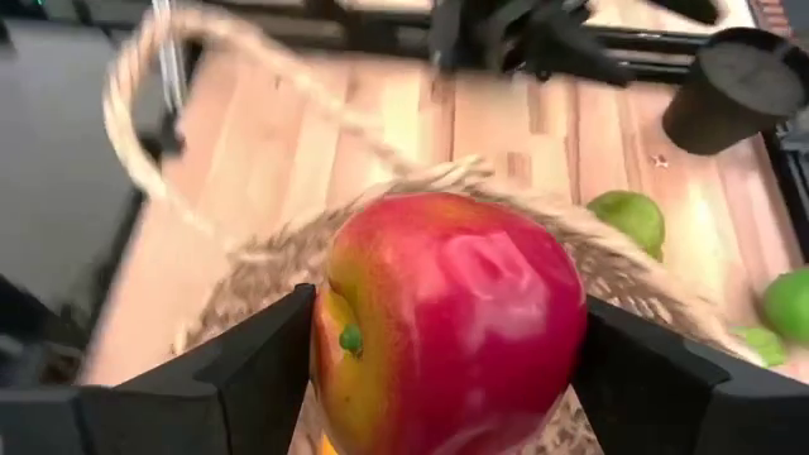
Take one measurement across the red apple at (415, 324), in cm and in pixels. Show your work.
True size ≈ 5.8 cm
Opposite edges: (314, 324), (584, 324)
Size in the image = 584 − 314 = 270 px
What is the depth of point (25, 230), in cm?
41.0
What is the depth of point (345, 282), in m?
0.088
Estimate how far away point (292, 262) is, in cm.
22.9
